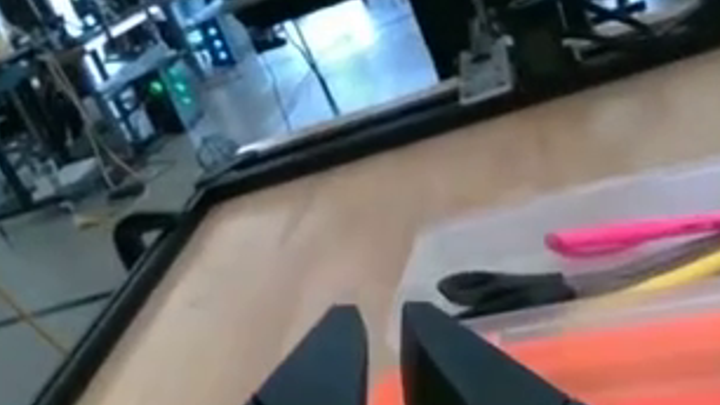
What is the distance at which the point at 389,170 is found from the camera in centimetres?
72.8

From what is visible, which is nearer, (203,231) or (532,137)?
(532,137)

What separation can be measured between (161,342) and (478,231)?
10.10 inches

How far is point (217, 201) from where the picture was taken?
82.9 cm

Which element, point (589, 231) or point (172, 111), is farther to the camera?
point (172, 111)

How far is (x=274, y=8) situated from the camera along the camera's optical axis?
4.206 ft

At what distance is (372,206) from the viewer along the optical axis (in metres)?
0.66

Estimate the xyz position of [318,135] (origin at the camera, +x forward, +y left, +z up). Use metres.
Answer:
(0.859, 0.048, 0.076)

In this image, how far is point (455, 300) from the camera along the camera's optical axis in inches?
17.91

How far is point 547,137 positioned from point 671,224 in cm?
22.6

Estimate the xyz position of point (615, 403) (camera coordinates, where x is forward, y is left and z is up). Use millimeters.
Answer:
(348, -113, -89)

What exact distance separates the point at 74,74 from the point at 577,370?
4.51 m

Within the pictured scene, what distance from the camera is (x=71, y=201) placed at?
4.41 metres

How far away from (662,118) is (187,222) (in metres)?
0.45

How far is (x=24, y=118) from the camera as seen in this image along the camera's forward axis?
434.0 centimetres

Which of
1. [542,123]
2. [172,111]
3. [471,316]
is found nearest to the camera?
[471,316]

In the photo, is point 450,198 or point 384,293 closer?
point 384,293

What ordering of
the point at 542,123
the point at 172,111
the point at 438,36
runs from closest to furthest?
the point at 542,123 < the point at 438,36 < the point at 172,111

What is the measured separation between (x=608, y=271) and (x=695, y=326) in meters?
0.10

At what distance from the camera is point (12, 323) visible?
315.4cm

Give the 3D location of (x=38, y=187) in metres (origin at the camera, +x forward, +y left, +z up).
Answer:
(4.425, 1.924, 0.091)

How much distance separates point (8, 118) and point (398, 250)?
4355 millimetres

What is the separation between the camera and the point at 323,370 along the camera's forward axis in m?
0.08
